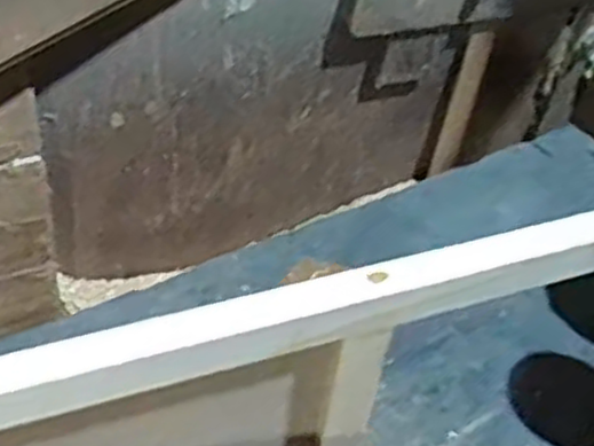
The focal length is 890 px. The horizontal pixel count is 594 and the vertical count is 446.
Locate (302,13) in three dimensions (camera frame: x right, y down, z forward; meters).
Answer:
(0.007, -0.261, 1.095)

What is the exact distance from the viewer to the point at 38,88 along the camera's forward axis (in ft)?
3.207

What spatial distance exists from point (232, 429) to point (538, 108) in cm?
119.2

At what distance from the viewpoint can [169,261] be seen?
1356 millimetres

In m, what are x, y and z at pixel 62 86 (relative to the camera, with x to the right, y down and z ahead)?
(-0.270, -0.156, 0.993)

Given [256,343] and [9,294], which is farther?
[9,294]

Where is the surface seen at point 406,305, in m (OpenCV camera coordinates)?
(0.051, 0.038, 0.432)

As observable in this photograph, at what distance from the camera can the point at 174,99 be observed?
3.641 ft

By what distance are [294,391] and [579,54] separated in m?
1.179

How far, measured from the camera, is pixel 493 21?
4.196 ft

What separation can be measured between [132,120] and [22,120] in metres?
0.179

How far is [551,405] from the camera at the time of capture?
899 millimetres

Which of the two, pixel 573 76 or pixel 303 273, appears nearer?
pixel 303 273

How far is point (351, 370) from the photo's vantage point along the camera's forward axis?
0.455 meters

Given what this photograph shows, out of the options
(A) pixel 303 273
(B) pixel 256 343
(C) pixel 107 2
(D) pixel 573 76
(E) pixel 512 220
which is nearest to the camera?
(B) pixel 256 343

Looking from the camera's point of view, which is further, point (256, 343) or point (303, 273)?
point (303, 273)

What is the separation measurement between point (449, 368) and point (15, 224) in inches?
20.81

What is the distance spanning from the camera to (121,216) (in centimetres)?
123.5

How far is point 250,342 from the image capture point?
409 mm

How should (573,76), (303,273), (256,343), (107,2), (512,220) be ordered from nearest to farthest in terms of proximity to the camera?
(256,343) → (107,2) → (303,273) → (512,220) → (573,76)

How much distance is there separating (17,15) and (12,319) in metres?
0.567

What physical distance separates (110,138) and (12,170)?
154 mm

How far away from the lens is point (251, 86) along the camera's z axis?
116.4 cm
